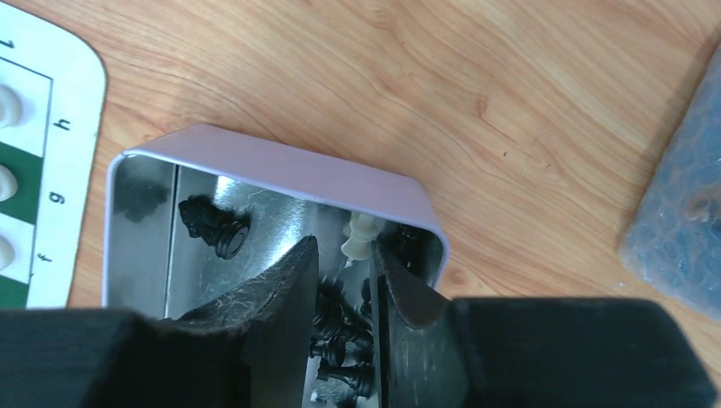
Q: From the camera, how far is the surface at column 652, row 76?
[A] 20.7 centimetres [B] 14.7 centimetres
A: [B]
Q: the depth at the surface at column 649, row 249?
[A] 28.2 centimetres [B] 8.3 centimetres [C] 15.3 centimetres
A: [C]
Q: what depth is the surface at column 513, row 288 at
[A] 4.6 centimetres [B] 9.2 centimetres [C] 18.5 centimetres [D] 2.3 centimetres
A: [C]
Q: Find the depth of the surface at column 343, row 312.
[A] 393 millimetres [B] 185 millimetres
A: [B]
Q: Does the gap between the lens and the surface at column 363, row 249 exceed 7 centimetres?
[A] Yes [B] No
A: [A]
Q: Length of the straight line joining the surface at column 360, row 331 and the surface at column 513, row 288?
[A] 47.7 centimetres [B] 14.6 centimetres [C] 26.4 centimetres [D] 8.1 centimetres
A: [D]
